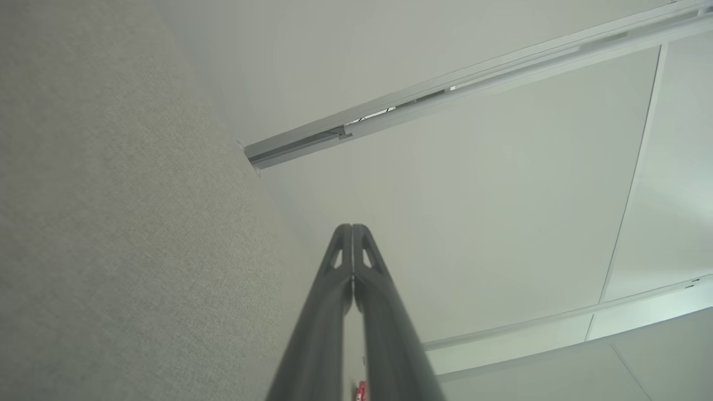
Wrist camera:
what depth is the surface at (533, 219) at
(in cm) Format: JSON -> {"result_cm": 85.7}
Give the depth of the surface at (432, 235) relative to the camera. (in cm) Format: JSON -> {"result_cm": 87.2}
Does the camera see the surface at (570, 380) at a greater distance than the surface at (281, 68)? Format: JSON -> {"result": true}
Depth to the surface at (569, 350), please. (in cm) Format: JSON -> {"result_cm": 122.2}
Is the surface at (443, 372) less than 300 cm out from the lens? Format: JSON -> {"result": true}
